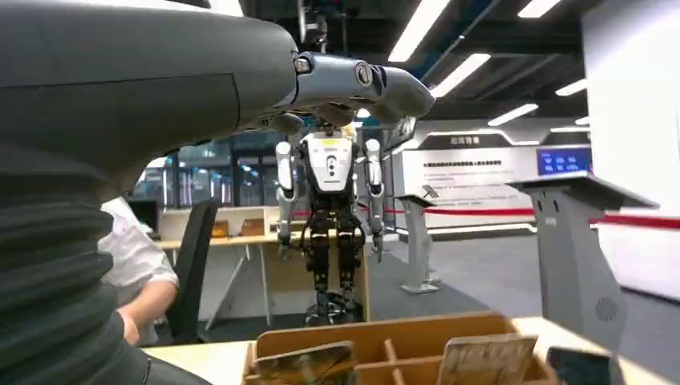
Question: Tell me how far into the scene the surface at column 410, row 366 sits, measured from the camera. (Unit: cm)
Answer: 20.9

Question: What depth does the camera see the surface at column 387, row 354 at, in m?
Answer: 0.224

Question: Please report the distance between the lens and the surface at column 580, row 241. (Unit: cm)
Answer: 131.2

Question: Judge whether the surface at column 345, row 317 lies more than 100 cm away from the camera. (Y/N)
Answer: Y

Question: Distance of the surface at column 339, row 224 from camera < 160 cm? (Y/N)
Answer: N

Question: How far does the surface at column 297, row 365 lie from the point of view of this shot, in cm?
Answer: 17.5

